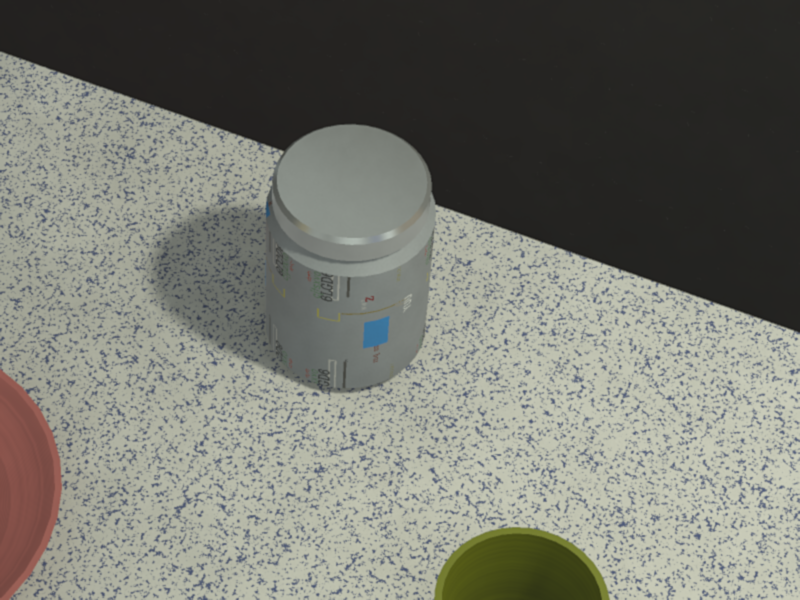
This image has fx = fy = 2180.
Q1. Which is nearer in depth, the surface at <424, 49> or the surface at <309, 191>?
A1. The surface at <309, 191> is closer to the camera.

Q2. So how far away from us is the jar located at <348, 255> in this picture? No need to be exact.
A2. About 37 inches.

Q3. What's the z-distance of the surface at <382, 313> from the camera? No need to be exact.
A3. Around 38 inches.

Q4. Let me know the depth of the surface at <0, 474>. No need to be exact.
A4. The camera is 38 inches from the surface at <0, 474>.

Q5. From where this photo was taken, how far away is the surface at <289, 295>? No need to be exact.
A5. Its depth is about 38 inches.

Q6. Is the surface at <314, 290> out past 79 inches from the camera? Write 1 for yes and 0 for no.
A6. 0

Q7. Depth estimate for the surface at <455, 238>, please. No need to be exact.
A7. The camera is 42 inches from the surface at <455, 238>.

